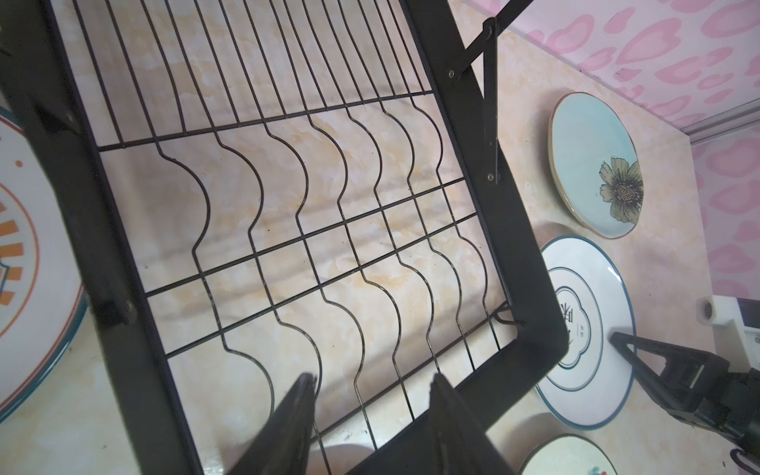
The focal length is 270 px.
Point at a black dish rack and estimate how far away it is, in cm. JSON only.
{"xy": [523, 281], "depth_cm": 25.2}
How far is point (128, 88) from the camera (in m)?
0.19
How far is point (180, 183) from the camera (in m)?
0.19
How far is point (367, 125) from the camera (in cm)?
24.8
